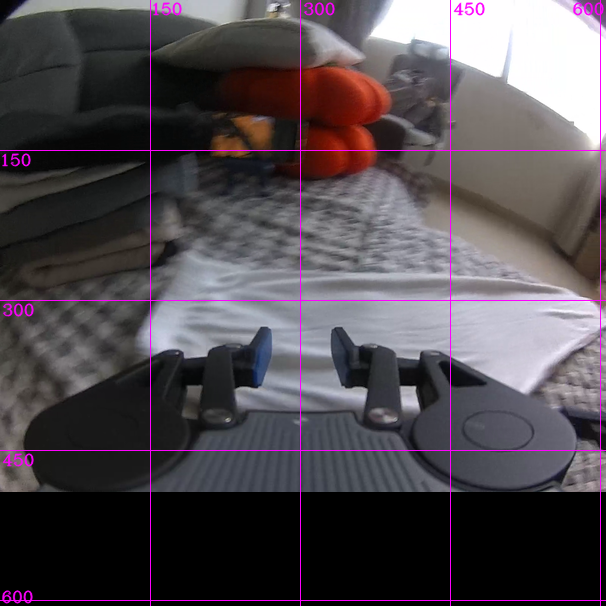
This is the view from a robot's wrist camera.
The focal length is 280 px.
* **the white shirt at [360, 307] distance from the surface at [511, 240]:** 191 cm.
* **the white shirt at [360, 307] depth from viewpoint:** 24 cm.
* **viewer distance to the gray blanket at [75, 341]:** 18 cm.
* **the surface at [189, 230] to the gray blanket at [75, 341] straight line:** 20 cm.
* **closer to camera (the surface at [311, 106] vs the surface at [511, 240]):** The surface at [311, 106].
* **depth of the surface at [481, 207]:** 193 cm.
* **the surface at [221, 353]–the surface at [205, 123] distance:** 18 cm.
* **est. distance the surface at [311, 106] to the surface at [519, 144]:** 213 cm.
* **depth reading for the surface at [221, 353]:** 9 cm.
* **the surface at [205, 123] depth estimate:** 19 cm.
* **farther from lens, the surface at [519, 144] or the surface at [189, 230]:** The surface at [519, 144].
